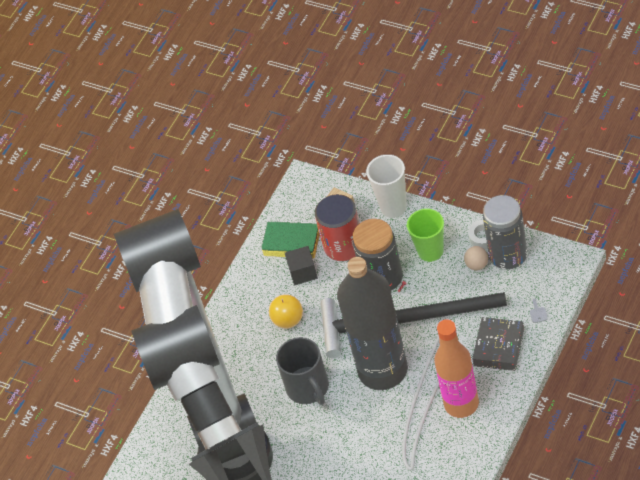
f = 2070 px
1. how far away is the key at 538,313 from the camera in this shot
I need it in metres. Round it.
About 3.6 meters
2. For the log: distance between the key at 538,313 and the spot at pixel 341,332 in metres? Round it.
About 0.3 meters
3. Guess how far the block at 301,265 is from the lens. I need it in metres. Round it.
About 3.7 meters
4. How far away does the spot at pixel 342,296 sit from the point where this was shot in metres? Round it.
About 3.4 meters
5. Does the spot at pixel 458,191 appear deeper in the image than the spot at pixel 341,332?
Yes
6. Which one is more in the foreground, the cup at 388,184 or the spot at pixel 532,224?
The cup at 388,184
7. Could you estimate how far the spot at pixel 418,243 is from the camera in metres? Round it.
About 3.6 meters
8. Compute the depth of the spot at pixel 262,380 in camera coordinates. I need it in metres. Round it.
About 3.6 meters
